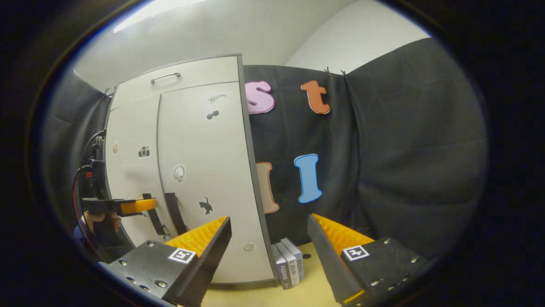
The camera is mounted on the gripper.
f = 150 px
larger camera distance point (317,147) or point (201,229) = point (317,147)
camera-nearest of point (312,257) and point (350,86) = point (312,257)
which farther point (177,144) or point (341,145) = point (341,145)
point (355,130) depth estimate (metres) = 0.863
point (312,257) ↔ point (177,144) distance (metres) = 0.798
